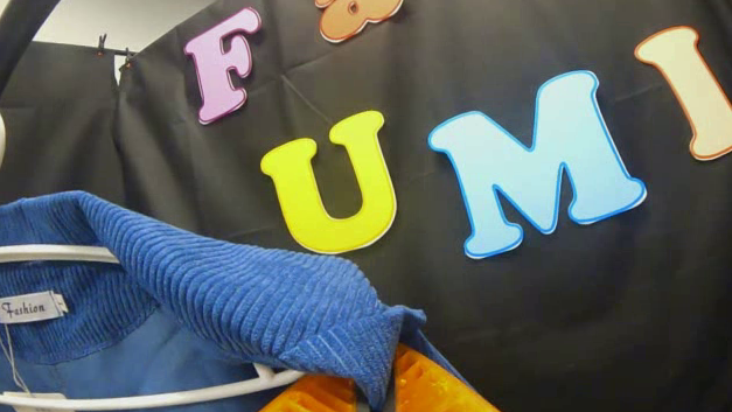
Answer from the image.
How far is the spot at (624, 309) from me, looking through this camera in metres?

~0.577 m

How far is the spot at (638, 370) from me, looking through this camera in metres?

~0.559 m

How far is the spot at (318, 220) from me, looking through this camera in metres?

~0.842 m

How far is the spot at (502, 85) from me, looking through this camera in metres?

~0.675 m

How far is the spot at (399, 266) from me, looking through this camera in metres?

~0.764 m

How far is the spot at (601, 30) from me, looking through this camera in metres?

~0.578 m

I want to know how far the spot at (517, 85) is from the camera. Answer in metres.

~0.662 m

